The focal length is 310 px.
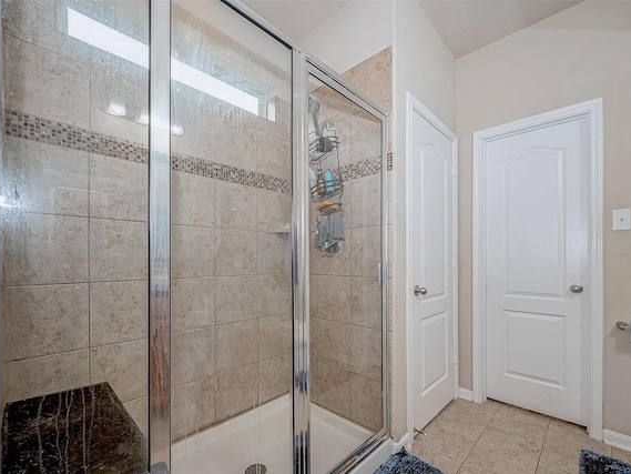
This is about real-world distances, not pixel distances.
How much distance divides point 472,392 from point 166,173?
257cm

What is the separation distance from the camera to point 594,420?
181cm

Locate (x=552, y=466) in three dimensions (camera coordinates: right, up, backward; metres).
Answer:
(1.28, -1.23, -1.59)

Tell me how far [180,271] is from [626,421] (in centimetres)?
259

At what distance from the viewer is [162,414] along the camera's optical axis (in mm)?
958

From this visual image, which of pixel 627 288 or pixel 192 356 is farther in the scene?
pixel 627 288

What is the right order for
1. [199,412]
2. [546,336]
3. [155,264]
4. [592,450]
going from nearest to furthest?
1. [155,264]
2. [199,412]
3. [592,450]
4. [546,336]

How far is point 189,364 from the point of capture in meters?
1.41

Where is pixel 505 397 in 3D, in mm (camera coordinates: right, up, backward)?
(1426, -1208, -2244)

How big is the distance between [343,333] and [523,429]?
4.58 feet

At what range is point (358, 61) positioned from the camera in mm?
1966

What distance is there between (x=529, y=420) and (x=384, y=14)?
279 centimetres

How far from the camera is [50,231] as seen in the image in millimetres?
1211

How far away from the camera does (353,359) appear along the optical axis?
1.78 metres

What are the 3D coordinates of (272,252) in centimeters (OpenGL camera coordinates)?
(-21, -7, -149)

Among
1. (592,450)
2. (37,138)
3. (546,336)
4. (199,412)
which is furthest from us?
(546,336)

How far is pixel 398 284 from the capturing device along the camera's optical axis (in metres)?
1.79

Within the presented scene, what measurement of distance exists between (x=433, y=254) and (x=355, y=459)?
131cm

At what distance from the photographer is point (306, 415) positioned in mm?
1346

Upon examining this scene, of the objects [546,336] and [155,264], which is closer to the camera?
[155,264]

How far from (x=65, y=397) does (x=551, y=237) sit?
2774 millimetres

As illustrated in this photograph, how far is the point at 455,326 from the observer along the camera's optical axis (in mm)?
2394

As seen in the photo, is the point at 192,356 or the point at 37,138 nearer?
the point at 37,138
